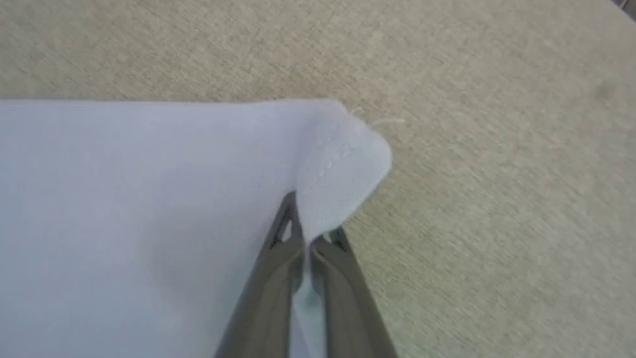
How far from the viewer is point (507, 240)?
0.396 ft

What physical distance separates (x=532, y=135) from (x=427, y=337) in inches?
3.35

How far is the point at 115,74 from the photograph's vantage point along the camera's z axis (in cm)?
10.3

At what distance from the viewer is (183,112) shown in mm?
103

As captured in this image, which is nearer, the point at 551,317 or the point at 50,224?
the point at 50,224

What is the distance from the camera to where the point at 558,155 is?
12.5 cm

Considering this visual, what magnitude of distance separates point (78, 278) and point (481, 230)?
0.141 metres

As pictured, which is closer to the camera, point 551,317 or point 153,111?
point 153,111

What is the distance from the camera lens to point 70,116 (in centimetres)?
9.8

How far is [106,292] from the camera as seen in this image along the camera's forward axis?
98 millimetres

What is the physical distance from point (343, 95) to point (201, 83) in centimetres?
5.0

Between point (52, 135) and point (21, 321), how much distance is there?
0.063 metres

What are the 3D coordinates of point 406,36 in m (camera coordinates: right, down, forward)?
(0.033, -0.053, 0.118)

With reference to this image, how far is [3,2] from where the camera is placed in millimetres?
99

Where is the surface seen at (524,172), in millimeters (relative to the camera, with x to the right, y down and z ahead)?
(77, -2, 123)

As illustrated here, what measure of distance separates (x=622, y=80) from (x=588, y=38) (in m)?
0.023

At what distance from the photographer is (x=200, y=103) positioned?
0.105 m

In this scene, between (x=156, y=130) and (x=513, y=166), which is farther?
(x=513, y=166)

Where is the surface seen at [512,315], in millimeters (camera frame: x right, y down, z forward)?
(71, 50, 121)

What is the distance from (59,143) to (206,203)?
0.054 metres

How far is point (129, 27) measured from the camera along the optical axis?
10.4cm
